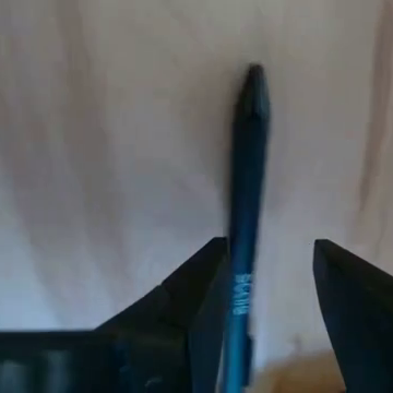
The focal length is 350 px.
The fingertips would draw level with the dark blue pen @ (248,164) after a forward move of 0.7 centimetres.
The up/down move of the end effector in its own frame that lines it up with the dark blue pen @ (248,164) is 2.7 centimetres up.
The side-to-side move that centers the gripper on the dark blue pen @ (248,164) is 0.8 centimetres to the left.
